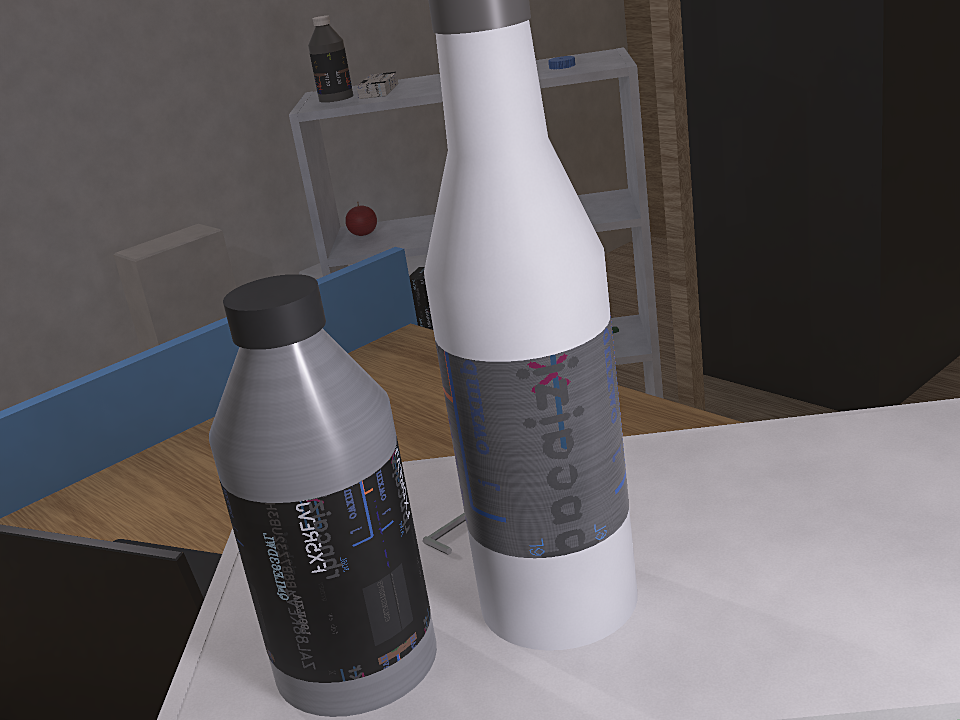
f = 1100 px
distance the bottle at x=319, y=507 and the spot at x=446, y=286
8.0 centimeters.
How far away from the viewer does the bottle at x=319, y=507 sit?
34.5 centimeters.
If I drew a straight line from the spot at x=130, y=308 to the spot at x=545, y=93, how long would it be?
195.9 centimeters.
Please report the distance between the lens and the spot at x=216, y=695.
39.9 centimeters.
Could you tell me how far apart the spot at x=742, y=399 and the spot at x=63, y=662 really are?
256.9 centimeters.
Please tell me the depth of the hex key at x=441, y=533 as seen from the camera.
47.1 centimeters.
How far does the spot at x=742, y=399 lie from the point of view of this shot?
314.3 centimeters.
